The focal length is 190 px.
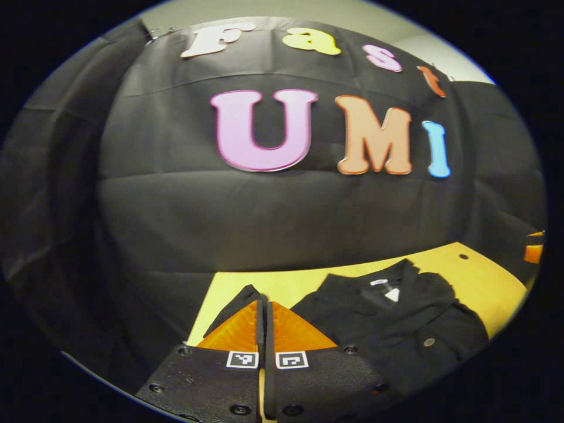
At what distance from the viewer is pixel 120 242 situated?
0.436 metres

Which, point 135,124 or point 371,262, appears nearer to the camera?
point 135,124

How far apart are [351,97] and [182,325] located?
116.7 centimetres

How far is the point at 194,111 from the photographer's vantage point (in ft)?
1.449

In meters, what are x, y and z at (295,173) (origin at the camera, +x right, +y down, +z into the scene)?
(0.040, -0.122, 0.518)

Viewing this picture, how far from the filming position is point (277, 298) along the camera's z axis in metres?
0.405

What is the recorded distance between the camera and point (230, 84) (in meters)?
0.437

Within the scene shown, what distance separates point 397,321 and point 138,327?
2.660 feet

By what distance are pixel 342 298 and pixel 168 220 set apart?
522 mm

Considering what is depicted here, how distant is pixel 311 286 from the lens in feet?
1.531

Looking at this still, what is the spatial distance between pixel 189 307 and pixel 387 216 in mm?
820

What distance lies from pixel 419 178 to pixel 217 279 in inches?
32.45

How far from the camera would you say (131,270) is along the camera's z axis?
46.3cm

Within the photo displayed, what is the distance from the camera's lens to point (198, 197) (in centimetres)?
48.1

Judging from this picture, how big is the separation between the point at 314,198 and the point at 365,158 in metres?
0.228

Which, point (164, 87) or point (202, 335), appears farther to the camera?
point (164, 87)

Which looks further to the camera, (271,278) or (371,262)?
(371,262)

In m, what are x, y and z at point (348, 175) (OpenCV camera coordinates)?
(0.208, -0.126, 0.543)

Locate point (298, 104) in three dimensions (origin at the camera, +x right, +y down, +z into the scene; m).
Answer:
(0.055, -0.361, 0.472)

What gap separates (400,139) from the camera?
0.525 m

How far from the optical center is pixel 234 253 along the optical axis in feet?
1.742
